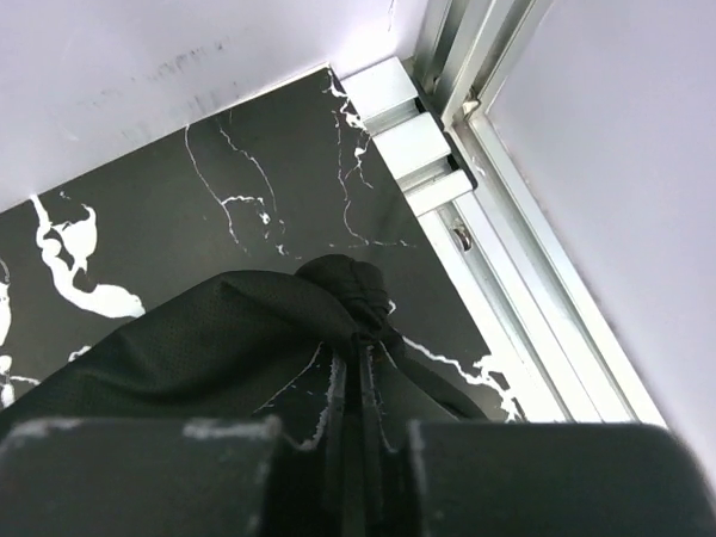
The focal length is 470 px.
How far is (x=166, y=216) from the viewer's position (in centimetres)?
17.9

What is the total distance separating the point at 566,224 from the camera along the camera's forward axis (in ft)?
0.64

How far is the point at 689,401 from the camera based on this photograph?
6.73 inches

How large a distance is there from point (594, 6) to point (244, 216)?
0.14 metres

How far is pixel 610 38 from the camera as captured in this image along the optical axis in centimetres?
13.9

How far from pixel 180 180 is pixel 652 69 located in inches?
6.33

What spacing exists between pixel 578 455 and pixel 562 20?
0.528ft

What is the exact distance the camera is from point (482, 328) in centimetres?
19.6

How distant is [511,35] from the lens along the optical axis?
170 mm

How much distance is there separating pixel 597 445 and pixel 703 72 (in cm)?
12.5

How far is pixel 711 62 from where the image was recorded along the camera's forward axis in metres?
0.11

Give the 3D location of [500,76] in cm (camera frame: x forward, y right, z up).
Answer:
(19.0, 5.8, 7.8)

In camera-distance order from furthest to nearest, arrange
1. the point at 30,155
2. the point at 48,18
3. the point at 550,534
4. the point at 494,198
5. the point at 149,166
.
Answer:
the point at 494,198 > the point at 149,166 > the point at 30,155 > the point at 48,18 > the point at 550,534

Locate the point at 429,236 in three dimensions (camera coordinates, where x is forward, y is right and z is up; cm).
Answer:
(19.9, 3.0, 1.3)

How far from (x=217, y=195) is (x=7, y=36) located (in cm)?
7.9

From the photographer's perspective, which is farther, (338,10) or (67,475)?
(338,10)

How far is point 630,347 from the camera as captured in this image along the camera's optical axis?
0.19m

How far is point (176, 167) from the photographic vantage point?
0.18 metres

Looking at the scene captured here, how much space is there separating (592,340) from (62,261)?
21.4cm

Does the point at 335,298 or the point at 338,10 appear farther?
the point at 338,10

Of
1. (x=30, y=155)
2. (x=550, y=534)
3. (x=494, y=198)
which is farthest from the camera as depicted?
(x=494, y=198)

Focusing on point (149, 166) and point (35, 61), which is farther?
point (149, 166)

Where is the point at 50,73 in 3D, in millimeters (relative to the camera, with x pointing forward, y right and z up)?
(129, -85, 54)
